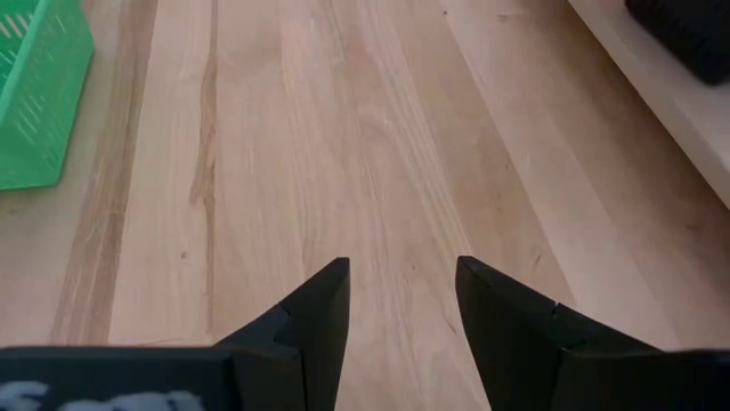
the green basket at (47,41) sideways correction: left: 18.9 centimetres
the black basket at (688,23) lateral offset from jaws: right: 18.9 centimetres
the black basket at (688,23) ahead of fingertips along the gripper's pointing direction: 16.0 centimetres
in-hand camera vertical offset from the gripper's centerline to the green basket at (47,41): up: 7.0 centimetres
